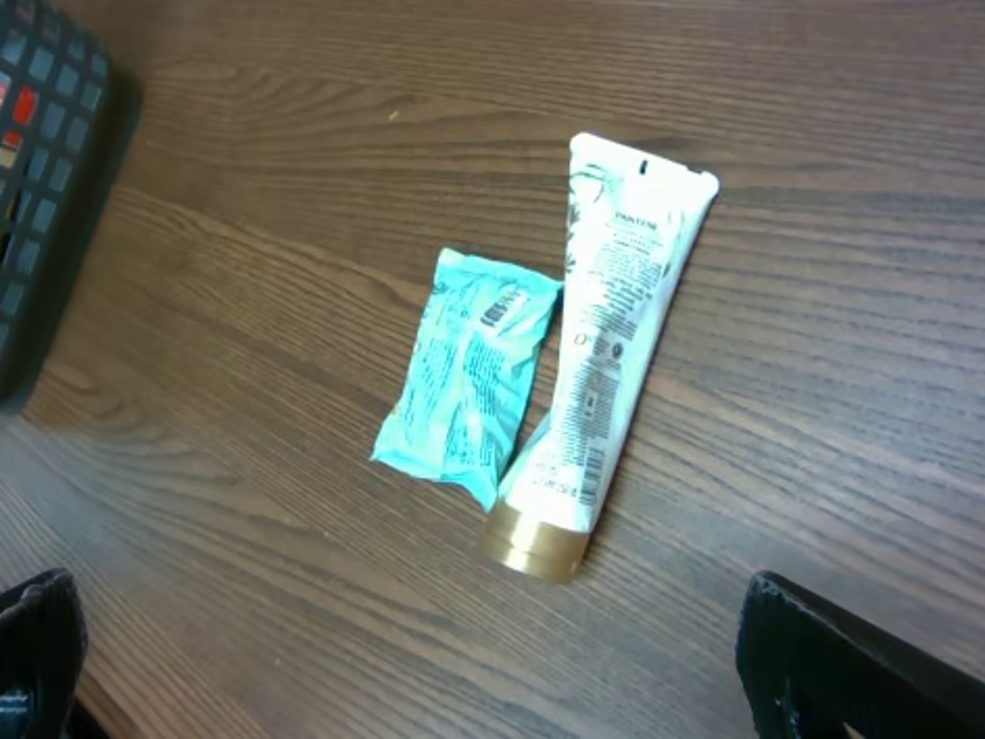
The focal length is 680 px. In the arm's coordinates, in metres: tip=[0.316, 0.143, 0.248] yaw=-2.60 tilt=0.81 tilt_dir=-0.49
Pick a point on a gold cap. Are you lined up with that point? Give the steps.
Gold cap: at (541, 550)
Going straight down, the gripper lands at: (670, 551)
Gap right in the image ≈ -0.050 m
Gap up in the image ≈ 0.001 m
Image right, in the arm's axes = (cos(yaw), sin(yaw)) = (cos(-2.60), sin(-2.60)) = (-0.857, -0.516)
Image up, in the arm's axes = (-sin(yaw), cos(yaw)) = (0.516, -0.857)
Move = gap right × image right + gap up × image up = -0.050 × (-0.857, -0.516) + 0.001 × (0.516, -0.857) = (0.043, 0.025) m
New position = tip + move = (0.316, 0.143) + (0.043, 0.025) = (0.359, 0.168) m
Distance to move = √(0.043² + 0.025²) = 0.050 m
Lined up (within 0.02 m)? 0.050 ≥ 0.02, so no
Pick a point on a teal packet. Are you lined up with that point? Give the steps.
Teal packet: at (451, 424)
Going straight down, the gripper lands at: (670, 551)
Gap right in the image ≈ -0.099 m
Gap up in the image ≈ 0.062 m
Image right, in the arm's axes = (cos(yaw), sin(yaw)) = (cos(-2.60), sin(-2.60)) = (-0.857, -0.516)
Image up, in the arm's axes = (-sin(yaw), cos(yaw)) = (0.516, -0.857)
Move = gap right × image right + gap up × image up = -0.099 × (-0.857, -0.516) + 0.062 × (0.516, -0.857) = (0.117, -0.002) m
New position = tip + move = (0.316, 0.143) + (0.117, -0.002) = (0.433, 0.141) m
Distance to move = √(0.117² + (-0.002)²) = 0.117 m
Lined up (within 0.02 m)? 0.117 ≥ 0.02, so no
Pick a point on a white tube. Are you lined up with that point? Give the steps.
White tube: at (643, 197)
Going straight down, the gripper lands at: (670, 551)
Gap right in the image ≈ 0.006 m (measured in the arm's xy plane; from this camera angle, the point appears left of the landing spot)
Gap up in the image ≈ 0.161 m
Image right, in the arm's axes = (cos(yaw), sin(yaw)) = (cos(-2.60), sin(-2.60)) = (-0.857, -0.516)
Image up, in the arm's axes = (-sin(yaw), cos(yaw)) = (0.516, -0.857)
Move = gap right × image right + gap up × image up = 0.006 × (-0.857, -0.516) + 0.161 × (0.516, -0.857) = (0.078, -0.141) m
New position = tip + move = (0.316, 0.143) + (0.078, -0.141) = (0.394, 0.002) m
Distance to move = √(0.078² + (-0.141)²) = 0.161 m
Lined up (within 0.02 m)? 0.161 ≥ 0.02, so no
